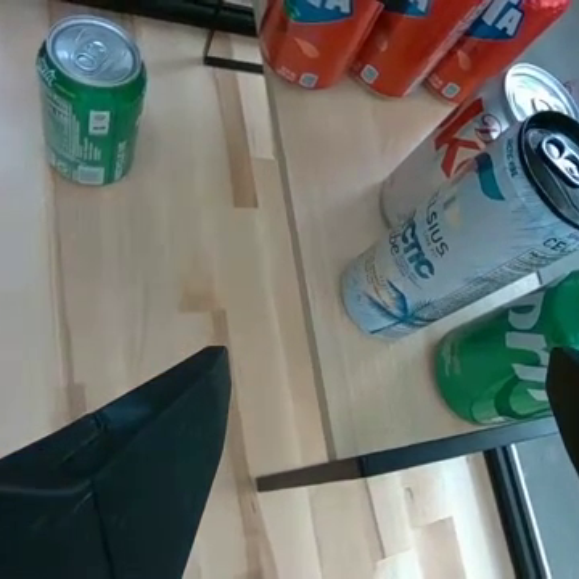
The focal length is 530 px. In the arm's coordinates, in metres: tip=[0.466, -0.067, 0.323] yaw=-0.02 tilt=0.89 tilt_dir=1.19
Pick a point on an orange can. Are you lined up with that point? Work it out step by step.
Orange can: pixel (312, 29)
Spot straight below the gripper: (187, 486)
Gap right in the picture ~ 0.009 m
Gap up in the picture ~ 0.237 m
Picture right, in the arm's axes = (cos(yaw), sin(yaw)) = (cos(-0.02), sin(-0.02)) = (1.000, -0.020)
Picture up, in the arm's axes = (-sin(yaw), cos(yaw)) = (0.020, 1.000)
Move = gap right * picture right + gap up * picture up = 0.009 * (1.000, -0.020) + 0.237 * (0.020, 1.000) = (0.014, 0.237) m
Target = tip + move = (0.466, -0.067) + (0.014, 0.237) = (0.480, 0.170) m
Length of the move = sqrt(0.014**2 + 0.237**2) = 0.237 m
Lined up (within 0.02 m)? 0.237 >= 0.02, so no
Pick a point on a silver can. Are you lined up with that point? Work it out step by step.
Silver can: pixel (523, 94)
Spot straight below the gripper: (187, 486)
Gap right in the picture ~ 0.106 m
Gap up in the picture ~ 0.173 m
Picture right, in the arm's axes = (cos(yaw), sin(yaw)) = (cos(-0.02), sin(-0.02)) = (1.000, -0.020)
Picture up, in the arm's axes = (-sin(yaw), cos(yaw)) = (0.020, 1.000)
Move = gap right * picture right + gap up * picture up = 0.106 * (1.000, -0.020) + 0.173 * (0.020, 1.000) = (0.109, 0.171) m
Target = tip + move = (0.466, -0.067) + (0.109, 0.171) = (0.575, 0.104) m
Length of the move = sqrt(0.109**2 + 0.171**2) = 0.203 m
Lined up (within 0.02 m)? 0.203 >= 0.02, so no
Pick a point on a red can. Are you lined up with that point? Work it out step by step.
Red can: pixel (512, 23)
Spot straight below the gripper: (187, 486)
Gap right in the picture ~ 0.138 m
Gap up in the picture ~ 0.279 m
Picture right, in the arm's axes = (cos(yaw), sin(yaw)) = (cos(-0.02), sin(-0.02)) = (1.000, -0.020)
Picture up, in the arm's axes = (-sin(yaw), cos(yaw)) = (0.020, 1.000)
Move = gap right * picture right + gap up * picture up = 0.138 * (1.000, -0.020) + 0.279 * (0.020, 1.000) = (0.144, 0.276) m
Target = tip + move = (0.466, -0.067) + (0.144, 0.276) = (0.610, 0.209) m
Length of the move = sqrt(0.144**2 + 0.276**2) = 0.311 m
Lined up (within 0.02 m)? 0.311 >= 0.02, so no
